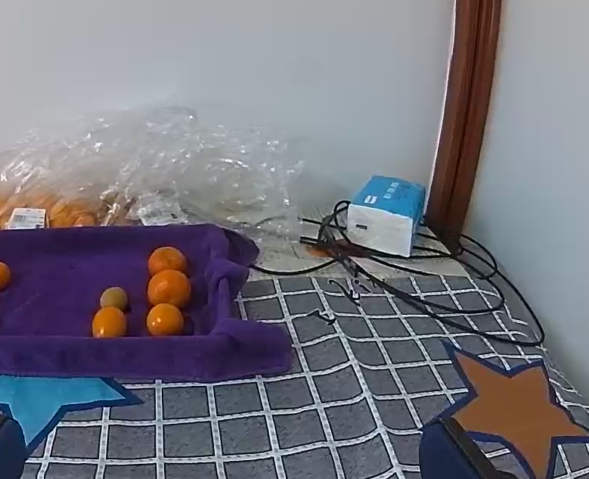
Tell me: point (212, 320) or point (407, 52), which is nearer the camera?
point (212, 320)
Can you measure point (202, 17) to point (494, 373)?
approximately 0.56 m
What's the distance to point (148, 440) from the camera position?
approximately 0.31 m
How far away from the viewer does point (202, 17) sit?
approximately 0.58 m
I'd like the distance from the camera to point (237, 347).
approximately 0.38 m
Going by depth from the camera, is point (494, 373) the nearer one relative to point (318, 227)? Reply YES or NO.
YES
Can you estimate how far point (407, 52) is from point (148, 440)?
approximately 0.64 m
